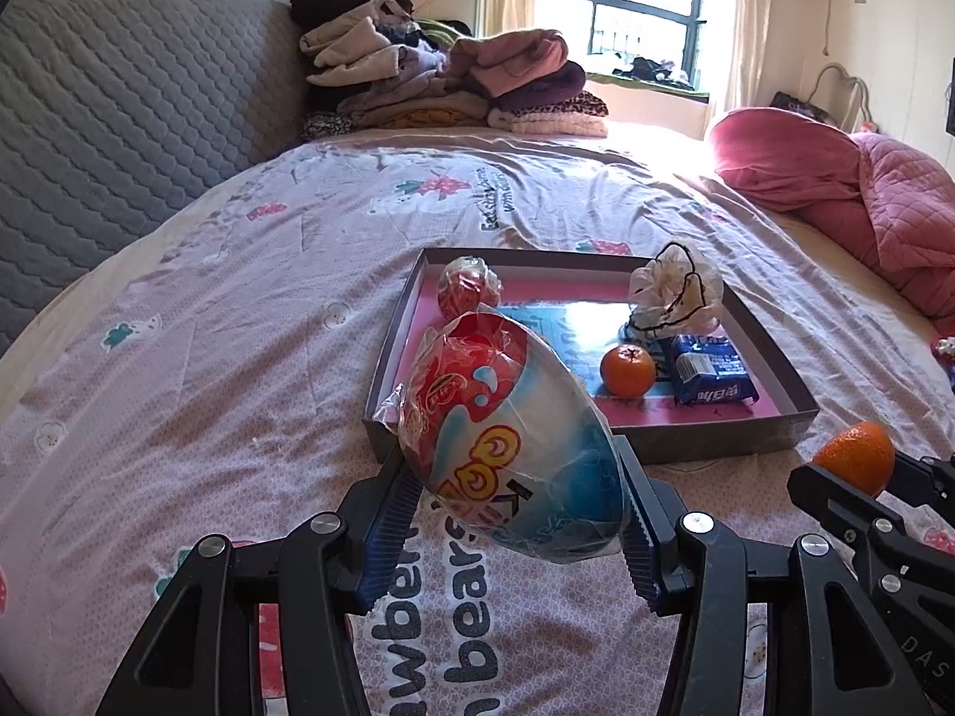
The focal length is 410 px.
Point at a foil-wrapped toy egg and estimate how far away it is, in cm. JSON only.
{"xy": [502, 435], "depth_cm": 8.5}
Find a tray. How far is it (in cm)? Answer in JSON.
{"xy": [561, 288], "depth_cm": 39.7}
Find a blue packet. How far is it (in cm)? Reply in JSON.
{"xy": [708, 372], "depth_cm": 26.6}
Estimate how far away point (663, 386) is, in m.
0.289
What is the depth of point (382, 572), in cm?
7.5
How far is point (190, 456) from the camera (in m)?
0.198
